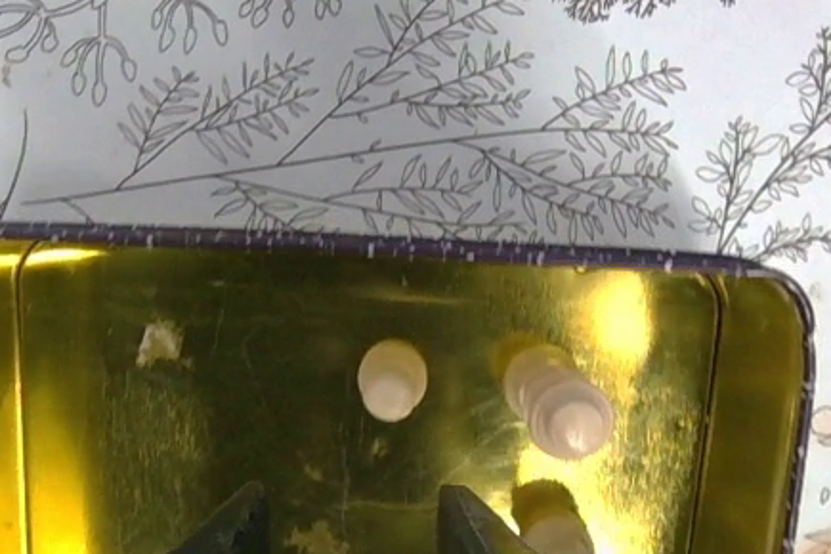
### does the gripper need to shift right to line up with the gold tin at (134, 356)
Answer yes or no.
no

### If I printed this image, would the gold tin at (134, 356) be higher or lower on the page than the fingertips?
higher

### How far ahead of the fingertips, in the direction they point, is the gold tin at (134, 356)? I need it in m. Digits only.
0.058

